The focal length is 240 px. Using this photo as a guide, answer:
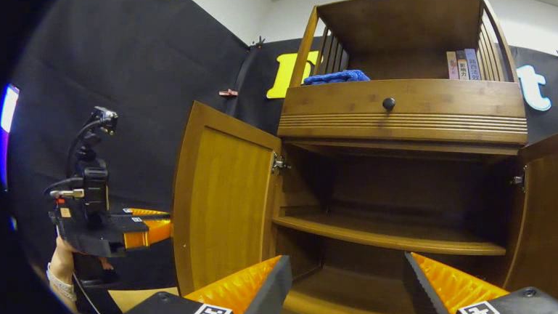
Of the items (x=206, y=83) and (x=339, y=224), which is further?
(x=206, y=83)

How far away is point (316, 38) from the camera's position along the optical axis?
117.1cm

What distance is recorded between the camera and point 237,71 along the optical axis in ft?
4.41

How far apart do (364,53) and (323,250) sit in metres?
0.98

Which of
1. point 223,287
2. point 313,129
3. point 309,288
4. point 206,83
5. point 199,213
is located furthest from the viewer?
point 206,83

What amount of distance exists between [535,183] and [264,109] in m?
1.17

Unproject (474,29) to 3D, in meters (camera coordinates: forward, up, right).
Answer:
(0.478, 0.528, 0.641)

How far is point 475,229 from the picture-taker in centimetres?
46.3

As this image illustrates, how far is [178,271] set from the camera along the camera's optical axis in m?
0.34

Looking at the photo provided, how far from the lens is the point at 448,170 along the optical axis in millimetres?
624

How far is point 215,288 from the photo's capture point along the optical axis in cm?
10.3

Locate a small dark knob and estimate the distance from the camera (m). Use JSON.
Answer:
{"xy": [390, 102], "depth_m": 0.412}

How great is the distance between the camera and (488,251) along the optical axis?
0.27m

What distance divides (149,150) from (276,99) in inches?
27.17

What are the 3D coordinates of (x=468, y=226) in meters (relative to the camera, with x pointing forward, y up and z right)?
(0.516, -0.260, 0.568)

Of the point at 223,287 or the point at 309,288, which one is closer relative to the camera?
the point at 223,287

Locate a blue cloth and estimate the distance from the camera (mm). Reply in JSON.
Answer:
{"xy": [336, 77], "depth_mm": 573}

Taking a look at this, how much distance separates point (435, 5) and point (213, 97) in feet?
3.71

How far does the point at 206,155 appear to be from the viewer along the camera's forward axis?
15.87 inches
